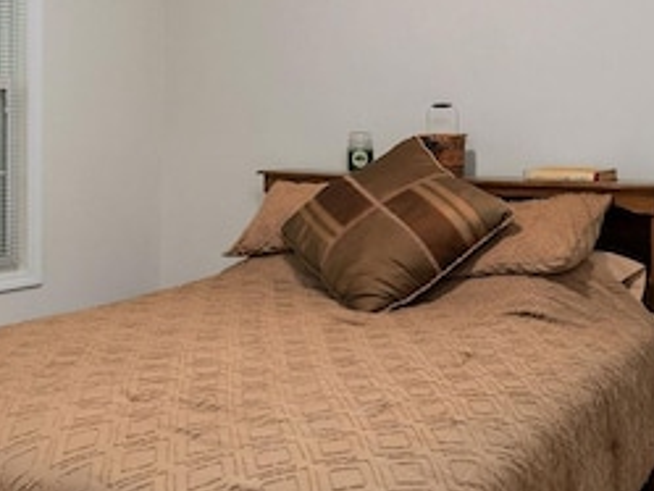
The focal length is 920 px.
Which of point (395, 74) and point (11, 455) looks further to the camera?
point (395, 74)

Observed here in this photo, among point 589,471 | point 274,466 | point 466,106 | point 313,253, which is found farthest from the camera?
point 466,106

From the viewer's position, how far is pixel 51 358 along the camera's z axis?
2052 millimetres

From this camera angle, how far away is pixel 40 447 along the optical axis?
5.14 ft

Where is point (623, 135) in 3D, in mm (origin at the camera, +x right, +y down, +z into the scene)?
(1002, -378, 3110)

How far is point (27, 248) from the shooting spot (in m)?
3.67

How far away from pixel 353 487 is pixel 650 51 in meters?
2.16

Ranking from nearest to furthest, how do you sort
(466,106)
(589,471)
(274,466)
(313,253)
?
(274,466) < (589,471) < (313,253) < (466,106)

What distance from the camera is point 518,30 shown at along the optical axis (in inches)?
128

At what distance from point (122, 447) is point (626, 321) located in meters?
1.53

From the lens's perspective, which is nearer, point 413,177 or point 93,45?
point 413,177

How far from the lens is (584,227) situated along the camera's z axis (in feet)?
8.92

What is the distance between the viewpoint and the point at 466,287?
2698 mm

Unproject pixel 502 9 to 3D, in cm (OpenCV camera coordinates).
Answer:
(64, -86, 328)

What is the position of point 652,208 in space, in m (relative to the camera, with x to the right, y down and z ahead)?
(0.98, -0.12, 2.82)

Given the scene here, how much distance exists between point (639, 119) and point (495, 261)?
0.80 meters

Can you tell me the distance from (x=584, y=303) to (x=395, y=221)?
58 centimetres

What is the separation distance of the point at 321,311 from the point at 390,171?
23.1 inches

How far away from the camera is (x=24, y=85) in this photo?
3.58m

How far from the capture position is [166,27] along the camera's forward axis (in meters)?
4.16

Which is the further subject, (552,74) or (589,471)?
(552,74)

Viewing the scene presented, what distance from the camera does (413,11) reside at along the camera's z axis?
11.4ft

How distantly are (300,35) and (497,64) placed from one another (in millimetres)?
891
